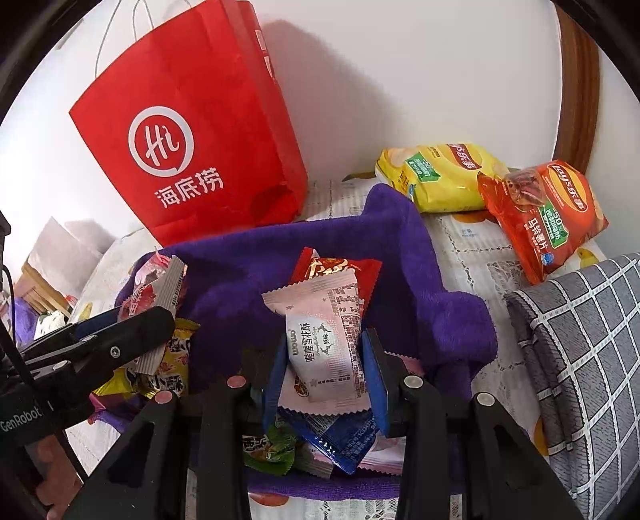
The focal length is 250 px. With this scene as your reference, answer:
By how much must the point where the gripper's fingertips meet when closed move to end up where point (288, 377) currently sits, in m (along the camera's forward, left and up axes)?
(-0.020, 0.018, -0.014)

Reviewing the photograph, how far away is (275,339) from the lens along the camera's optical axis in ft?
0.35

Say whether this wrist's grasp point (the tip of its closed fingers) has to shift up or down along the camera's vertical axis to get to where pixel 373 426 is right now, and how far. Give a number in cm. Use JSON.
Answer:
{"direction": "down", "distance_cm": 3.5}

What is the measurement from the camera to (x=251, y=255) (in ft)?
0.78

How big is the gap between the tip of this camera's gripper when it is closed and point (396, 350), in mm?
59

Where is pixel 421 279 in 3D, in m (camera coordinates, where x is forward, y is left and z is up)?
(0.163, -0.067, -0.005)

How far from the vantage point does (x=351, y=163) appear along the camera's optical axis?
1.101ft

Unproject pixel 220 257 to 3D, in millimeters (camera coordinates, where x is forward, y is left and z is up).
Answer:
(246, 110, 16)

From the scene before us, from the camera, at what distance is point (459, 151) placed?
23.9cm

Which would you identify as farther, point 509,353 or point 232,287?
point 232,287

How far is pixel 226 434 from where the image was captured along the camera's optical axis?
0.175 ft

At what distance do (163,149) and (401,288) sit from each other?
0.26 metres

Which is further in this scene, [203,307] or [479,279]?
[203,307]

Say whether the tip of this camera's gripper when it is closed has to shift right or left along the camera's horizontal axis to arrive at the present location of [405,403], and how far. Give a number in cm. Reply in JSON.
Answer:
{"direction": "right", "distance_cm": 2.6}

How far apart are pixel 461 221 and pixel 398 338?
6.29 inches

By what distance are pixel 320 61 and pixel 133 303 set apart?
318 millimetres

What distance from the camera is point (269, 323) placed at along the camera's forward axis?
196mm

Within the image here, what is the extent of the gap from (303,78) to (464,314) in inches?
12.26

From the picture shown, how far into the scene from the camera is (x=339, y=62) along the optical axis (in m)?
0.22

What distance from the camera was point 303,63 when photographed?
22.4 centimetres

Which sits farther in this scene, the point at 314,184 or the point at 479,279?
the point at 314,184

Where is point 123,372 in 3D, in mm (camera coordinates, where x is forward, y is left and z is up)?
(129, 153, -76)

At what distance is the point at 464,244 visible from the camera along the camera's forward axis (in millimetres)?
215

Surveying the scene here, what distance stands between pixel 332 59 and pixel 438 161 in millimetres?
182

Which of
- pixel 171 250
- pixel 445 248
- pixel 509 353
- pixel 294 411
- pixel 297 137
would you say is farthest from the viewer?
pixel 297 137

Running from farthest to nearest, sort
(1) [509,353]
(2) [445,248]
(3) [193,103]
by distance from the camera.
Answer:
(2) [445,248], (3) [193,103], (1) [509,353]
